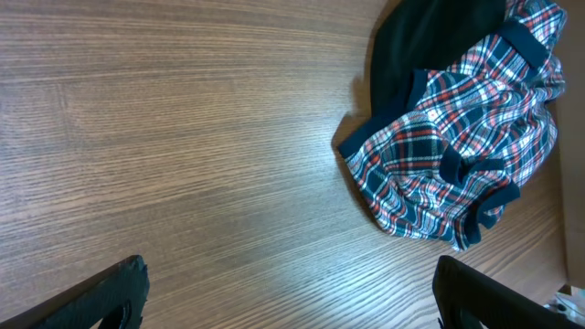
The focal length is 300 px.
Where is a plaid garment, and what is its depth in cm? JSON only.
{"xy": [441, 156], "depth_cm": 33.3}
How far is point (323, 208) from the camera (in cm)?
33.7
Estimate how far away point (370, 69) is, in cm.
37.6
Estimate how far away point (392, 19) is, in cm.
37.7
